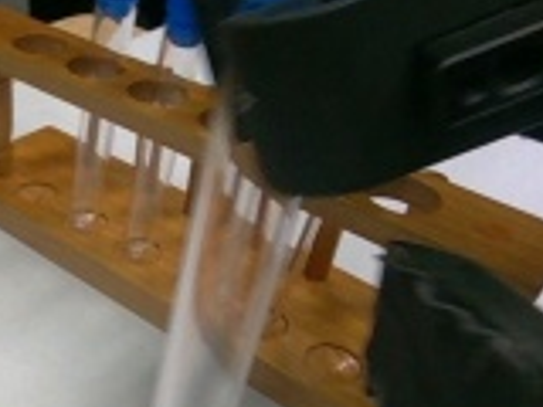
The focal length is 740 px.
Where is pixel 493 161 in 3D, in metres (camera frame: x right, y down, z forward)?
(0.119, -0.022, 0.449)

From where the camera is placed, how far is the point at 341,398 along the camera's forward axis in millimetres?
252

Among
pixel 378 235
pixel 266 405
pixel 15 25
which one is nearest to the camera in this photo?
pixel 378 235

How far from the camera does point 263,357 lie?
261 mm

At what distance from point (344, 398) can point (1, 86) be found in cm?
18.7

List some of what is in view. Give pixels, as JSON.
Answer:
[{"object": "wooden rack", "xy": [354, 354]}]

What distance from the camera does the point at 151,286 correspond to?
282mm

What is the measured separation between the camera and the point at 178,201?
33.4 centimetres

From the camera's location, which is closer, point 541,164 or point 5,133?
point 5,133

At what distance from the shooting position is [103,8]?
0.260 m

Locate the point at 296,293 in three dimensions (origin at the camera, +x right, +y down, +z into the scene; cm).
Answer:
(0.9, 3.5, 29.4)

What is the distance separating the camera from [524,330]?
78 millimetres

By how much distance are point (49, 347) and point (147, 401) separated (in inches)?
1.73

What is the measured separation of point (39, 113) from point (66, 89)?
0.164m

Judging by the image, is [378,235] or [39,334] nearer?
[378,235]

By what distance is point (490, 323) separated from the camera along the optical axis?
0.079 metres

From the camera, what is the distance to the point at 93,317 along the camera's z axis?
0.924ft

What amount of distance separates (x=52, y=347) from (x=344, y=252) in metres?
0.143
